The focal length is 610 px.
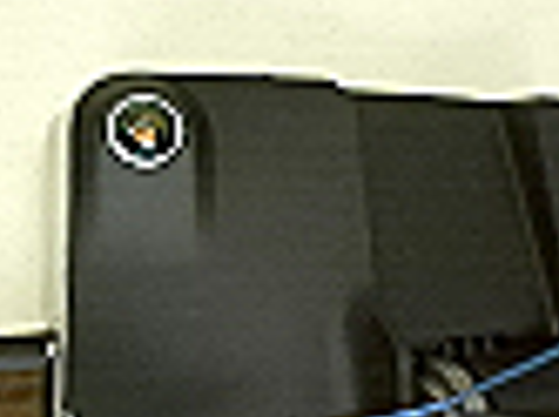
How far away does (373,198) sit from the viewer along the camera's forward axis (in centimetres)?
53.9

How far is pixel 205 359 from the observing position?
1.461ft

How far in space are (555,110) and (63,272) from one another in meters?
0.46

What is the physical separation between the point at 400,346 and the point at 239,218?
0.15m

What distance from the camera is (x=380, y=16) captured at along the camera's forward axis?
86.7 centimetres

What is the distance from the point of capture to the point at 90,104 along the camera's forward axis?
0.47 metres

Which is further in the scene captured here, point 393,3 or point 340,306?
point 393,3

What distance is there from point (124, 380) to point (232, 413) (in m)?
0.08

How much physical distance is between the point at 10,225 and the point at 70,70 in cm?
18.8

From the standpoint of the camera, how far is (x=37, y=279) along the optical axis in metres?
0.71

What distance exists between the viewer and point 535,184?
22.23 inches

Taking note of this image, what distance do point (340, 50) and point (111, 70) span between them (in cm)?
29.8

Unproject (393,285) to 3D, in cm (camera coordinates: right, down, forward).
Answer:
(9.8, 6.6, 51.3)

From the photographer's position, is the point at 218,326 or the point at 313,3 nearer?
the point at 218,326

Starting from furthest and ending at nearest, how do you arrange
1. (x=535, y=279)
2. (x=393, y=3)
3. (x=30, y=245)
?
(x=393, y=3) → (x=30, y=245) → (x=535, y=279)

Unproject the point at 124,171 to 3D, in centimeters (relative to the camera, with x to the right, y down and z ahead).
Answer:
(-11.0, -2.7, 46.6)

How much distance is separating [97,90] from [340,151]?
0.19m

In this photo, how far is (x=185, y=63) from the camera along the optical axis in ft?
2.56

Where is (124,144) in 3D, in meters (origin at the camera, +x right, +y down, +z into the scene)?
(-0.109, -0.047, 0.465)

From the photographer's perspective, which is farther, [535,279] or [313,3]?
[313,3]

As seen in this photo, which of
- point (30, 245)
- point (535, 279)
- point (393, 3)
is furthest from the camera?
point (393, 3)

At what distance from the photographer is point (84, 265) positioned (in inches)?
17.67

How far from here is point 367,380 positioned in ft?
1.45
